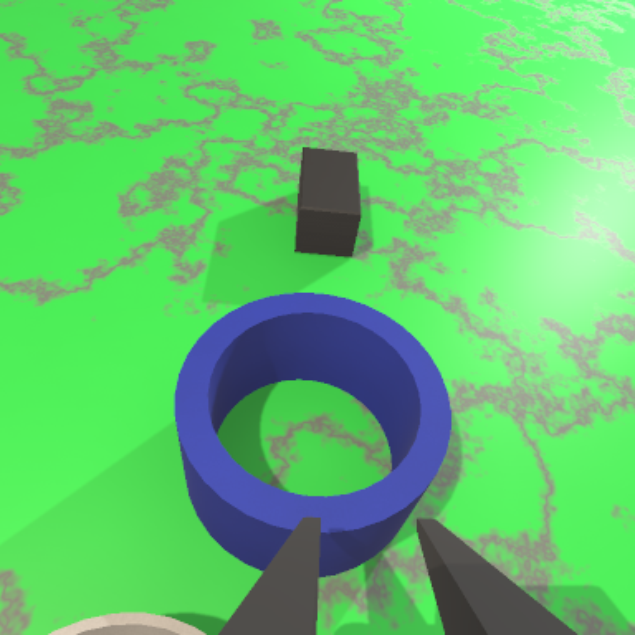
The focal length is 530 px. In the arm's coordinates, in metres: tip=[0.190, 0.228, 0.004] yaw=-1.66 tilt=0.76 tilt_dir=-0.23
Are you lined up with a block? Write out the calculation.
Block: pixel (328, 202)
Going straight down, the gripper lands at: (331, 595)
Offset right in the image: about -0.008 m
Offset up in the image: about 0.186 m
Image right, in the arm's axes = (cos(yaw), sin(yaw)) = (cos(-1.66), sin(-1.66)) = (-0.089, -0.996)
Image up, in the arm's axes = (-sin(yaw), cos(yaw)) = (0.996, -0.089)
Move = offset right * image right + offset up * image up = -0.008 * (-0.089, -0.996) + 0.186 * (0.996, -0.089) = (0.186, -0.009) m
New position = tip + move = (0.190, 0.228) + (0.186, -0.009) = (0.376, 0.219) m
Length of the move = sqrt(0.186^2 + (-0.009)^2) = 0.186 m
Lined up (within 0.02 m)? 0.186 >= 0.02, so no
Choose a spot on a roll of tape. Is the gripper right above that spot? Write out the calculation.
Roll of tape: pixel (324, 356)
Going straight down, the gripper lands at: (331, 595)
Offset right in the image: about -0.006 m
Offset up in the image: about 0.092 m
Image right, in the arm's axes = (cos(yaw), sin(yaw)) = (cos(-1.66), sin(-1.66)) = (-0.089, -0.996)
Image up, in the arm's axes = (-sin(yaw), cos(yaw)) = (0.996, -0.089)
Move = offset right * image right + offset up * image up = -0.006 * (-0.089, -0.996) + 0.092 * (0.996, -0.089) = (0.092, -0.002) m
New position = tip + move = (0.190, 0.228) + (0.092, -0.002) = (0.282, 0.226) m
Length of the move = sqrt(0.092^2 + (-0.002)^2) = 0.092 m
Lined up (within 0.02 m)? 0.092 >= 0.02, so no
